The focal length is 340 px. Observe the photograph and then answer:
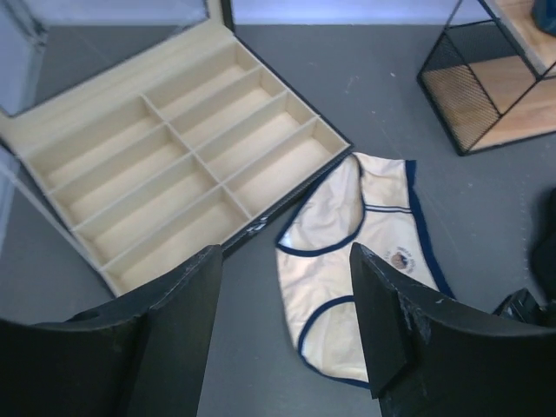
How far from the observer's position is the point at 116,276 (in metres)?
0.390

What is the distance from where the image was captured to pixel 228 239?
0.384 m

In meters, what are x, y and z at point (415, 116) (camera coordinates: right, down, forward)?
(0.210, -0.145, 0.531)

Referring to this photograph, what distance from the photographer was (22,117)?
15.44 inches

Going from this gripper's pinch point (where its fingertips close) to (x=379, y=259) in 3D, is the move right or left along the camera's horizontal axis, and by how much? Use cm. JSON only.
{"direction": "right", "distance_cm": 3.4}

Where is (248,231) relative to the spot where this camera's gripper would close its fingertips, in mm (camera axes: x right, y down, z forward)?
(-40, 7, 242)

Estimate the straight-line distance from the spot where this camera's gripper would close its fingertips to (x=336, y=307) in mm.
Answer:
285

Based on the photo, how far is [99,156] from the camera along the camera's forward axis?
45.4 cm

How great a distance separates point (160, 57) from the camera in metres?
0.462

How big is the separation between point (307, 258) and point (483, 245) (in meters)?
0.243

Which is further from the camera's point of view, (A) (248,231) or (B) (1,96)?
(B) (1,96)

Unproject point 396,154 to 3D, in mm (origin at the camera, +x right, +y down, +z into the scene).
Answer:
(169, -81, 502)

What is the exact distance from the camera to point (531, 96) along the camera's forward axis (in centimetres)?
54.7

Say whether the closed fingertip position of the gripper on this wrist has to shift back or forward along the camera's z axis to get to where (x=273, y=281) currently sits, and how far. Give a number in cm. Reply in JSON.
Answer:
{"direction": "forward", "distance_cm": 26.7}

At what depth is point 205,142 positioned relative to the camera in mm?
430

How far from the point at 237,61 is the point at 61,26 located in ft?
0.973

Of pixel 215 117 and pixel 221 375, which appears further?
pixel 215 117

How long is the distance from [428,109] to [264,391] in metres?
0.471

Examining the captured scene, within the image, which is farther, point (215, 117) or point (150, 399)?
point (215, 117)

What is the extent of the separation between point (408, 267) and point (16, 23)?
67.4cm

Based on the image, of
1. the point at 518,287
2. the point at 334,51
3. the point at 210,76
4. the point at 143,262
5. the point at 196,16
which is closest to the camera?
the point at 143,262

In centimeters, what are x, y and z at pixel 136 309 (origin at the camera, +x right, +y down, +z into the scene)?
(-3.4, 2.3, 7.8)

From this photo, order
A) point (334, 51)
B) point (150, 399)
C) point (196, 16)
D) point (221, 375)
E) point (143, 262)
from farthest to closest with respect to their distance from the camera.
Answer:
point (334, 51) → point (196, 16) → point (143, 262) → point (221, 375) → point (150, 399)

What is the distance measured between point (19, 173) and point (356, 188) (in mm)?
448

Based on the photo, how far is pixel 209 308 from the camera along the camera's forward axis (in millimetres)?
127

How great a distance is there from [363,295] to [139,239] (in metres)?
0.359

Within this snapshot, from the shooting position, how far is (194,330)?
4.18 inches
